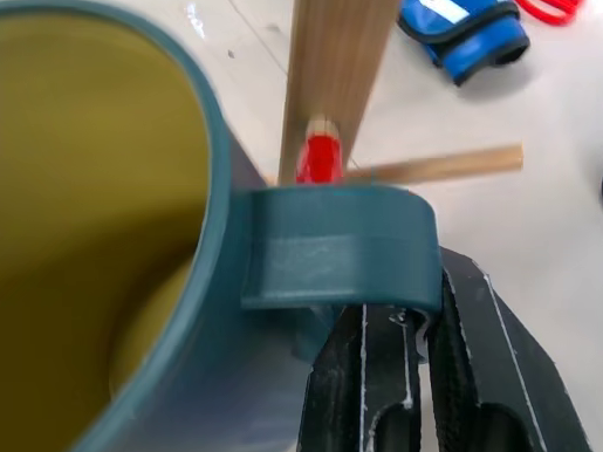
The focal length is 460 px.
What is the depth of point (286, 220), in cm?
6.8
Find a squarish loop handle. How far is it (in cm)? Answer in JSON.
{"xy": [338, 247], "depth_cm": 6.7}
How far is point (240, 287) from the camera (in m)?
0.07
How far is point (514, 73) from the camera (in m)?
0.35
